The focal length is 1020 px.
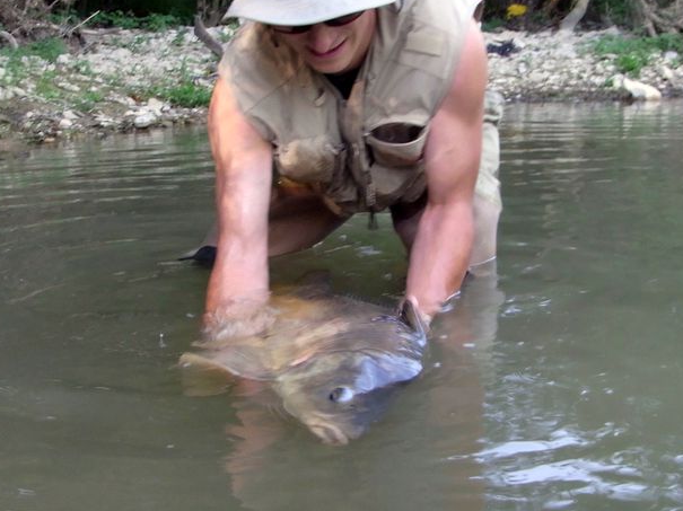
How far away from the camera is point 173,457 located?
2217mm

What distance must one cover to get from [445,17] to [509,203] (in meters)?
2.11

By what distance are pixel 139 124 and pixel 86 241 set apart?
4795 mm

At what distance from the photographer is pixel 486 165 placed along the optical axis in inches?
154

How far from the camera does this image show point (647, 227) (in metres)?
4.32

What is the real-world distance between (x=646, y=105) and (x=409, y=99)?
8.10 m

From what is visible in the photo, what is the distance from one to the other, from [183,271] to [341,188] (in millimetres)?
819

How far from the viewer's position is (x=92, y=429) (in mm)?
2370

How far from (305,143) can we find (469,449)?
127 centimetres

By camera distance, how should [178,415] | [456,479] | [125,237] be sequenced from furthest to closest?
[125,237] > [178,415] > [456,479]

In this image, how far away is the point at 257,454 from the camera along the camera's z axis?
222 cm

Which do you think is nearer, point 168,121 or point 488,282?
point 488,282

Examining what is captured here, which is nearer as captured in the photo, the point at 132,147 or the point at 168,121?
the point at 132,147

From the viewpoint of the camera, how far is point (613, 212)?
4.65 m

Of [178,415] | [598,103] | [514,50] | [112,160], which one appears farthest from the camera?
[514,50]

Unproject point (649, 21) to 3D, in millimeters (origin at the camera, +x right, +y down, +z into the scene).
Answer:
(4199, -3185, 13828)

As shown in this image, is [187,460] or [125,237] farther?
[125,237]

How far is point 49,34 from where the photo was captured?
37.7 ft

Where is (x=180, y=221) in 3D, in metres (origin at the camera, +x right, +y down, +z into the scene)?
(-0.77, -0.16, 4.83)

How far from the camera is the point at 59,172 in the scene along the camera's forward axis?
6530mm

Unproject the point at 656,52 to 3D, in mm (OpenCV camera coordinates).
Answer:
(4034, -2604, 13008)

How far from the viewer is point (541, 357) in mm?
2779

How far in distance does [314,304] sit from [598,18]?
47.6 ft
